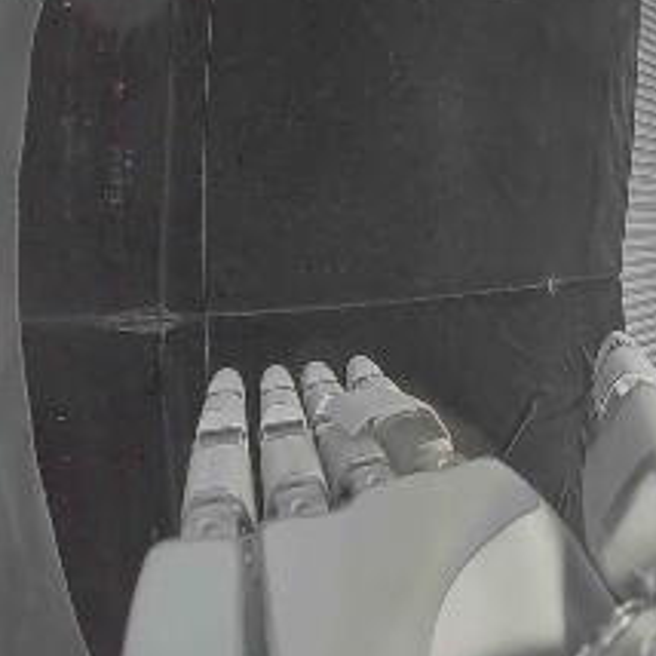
Pixel (x=384, y=231) lies at roughly 30.7 in from the camera.
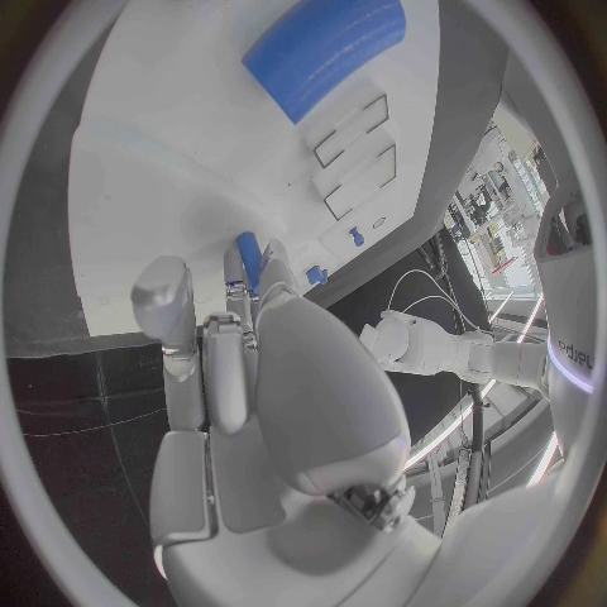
Pixel (x=172, y=156) lies at roughly 2.4 in from the camera.
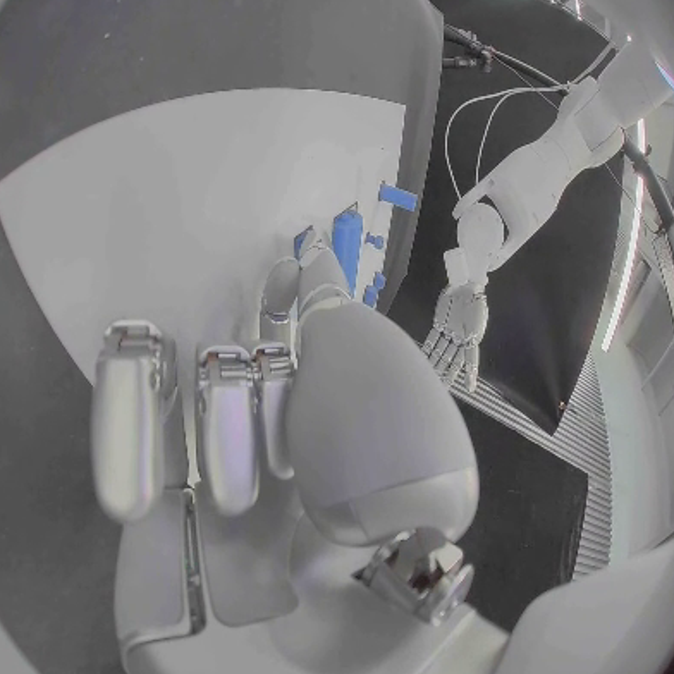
Pixel (x=508, y=398) lies at roughly 38.3 in from the camera.
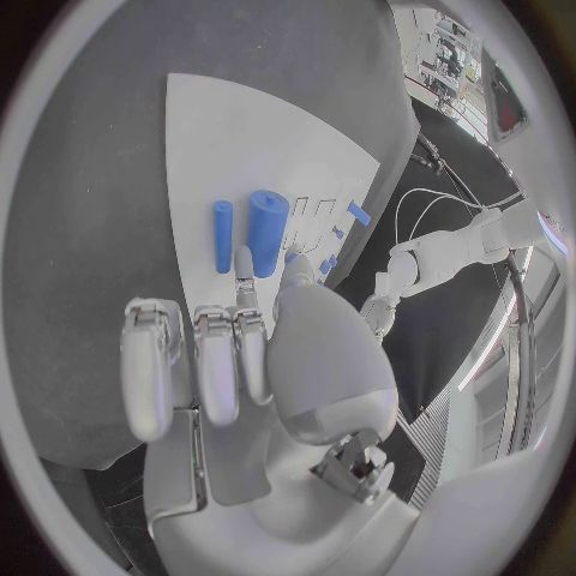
Pixel (x=142, y=259) lies at roughly 3.6 in from the camera.
